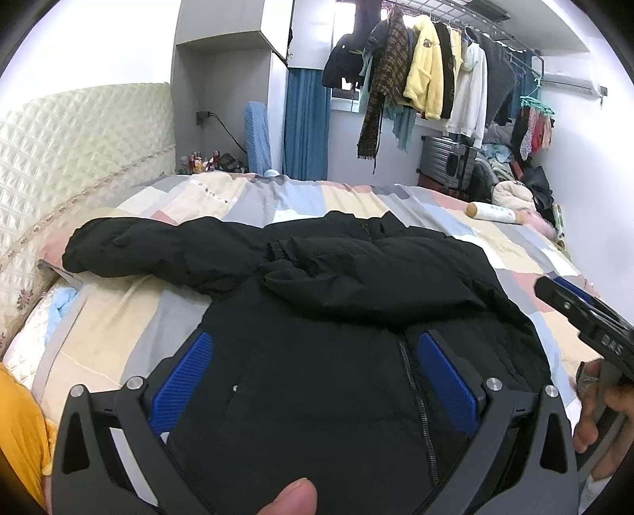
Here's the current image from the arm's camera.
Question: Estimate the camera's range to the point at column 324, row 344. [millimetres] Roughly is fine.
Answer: Its depth is about 295 millimeters.

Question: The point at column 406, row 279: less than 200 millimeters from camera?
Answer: nope

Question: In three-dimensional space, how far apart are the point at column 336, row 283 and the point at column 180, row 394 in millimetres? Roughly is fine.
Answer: Roughly 265 millimeters.

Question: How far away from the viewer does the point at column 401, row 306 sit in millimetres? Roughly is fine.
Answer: About 307 millimeters from the camera.

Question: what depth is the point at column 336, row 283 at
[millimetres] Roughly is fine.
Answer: Looks like 325 millimeters.

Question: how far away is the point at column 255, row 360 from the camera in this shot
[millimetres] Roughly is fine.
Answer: Its depth is about 274 millimeters.

